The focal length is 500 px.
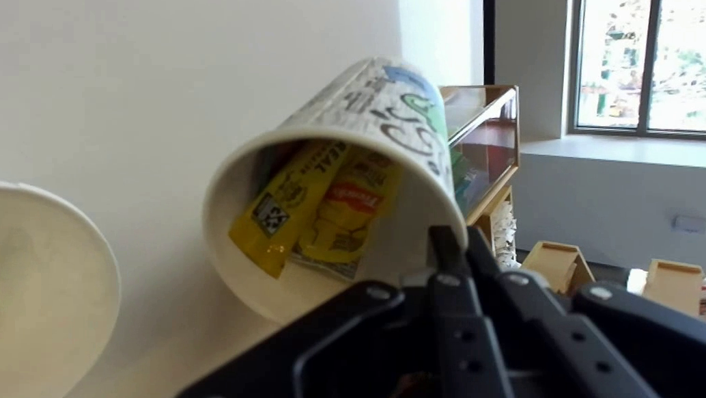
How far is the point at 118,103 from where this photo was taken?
0.30 meters

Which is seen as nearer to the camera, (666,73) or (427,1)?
(427,1)

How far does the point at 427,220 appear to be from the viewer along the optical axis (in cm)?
18.3

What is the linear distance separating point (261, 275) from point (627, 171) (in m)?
2.42

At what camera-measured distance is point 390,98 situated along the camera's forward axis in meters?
0.17

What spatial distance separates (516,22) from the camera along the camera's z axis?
2553 millimetres

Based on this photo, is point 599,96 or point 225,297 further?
point 599,96

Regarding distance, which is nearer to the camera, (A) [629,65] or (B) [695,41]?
(B) [695,41]

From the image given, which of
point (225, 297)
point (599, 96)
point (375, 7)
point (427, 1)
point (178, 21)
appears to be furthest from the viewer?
point (599, 96)

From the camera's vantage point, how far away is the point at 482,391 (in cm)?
8.0

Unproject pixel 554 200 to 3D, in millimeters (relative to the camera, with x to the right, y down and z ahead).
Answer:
(1006, 5, 2481)

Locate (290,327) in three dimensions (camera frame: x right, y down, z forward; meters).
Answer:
(-0.013, 0.028, 0.108)

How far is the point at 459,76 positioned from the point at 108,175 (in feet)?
1.67

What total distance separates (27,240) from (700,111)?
2849mm

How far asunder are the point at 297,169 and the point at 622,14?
2747 mm

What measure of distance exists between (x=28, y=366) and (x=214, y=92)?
216 millimetres

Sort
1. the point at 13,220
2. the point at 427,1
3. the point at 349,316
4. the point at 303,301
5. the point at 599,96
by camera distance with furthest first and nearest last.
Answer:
the point at 599,96
the point at 427,1
the point at 13,220
the point at 303,301
the point at 349,316

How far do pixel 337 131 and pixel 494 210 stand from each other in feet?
1.60

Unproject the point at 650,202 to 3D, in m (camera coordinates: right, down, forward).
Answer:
(1.330, 0.014, 2.220)

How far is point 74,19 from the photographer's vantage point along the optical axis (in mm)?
277

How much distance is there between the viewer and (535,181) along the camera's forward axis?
8.218ft

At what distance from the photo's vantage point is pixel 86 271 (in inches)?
7.85

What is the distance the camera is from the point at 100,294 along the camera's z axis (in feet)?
0.66
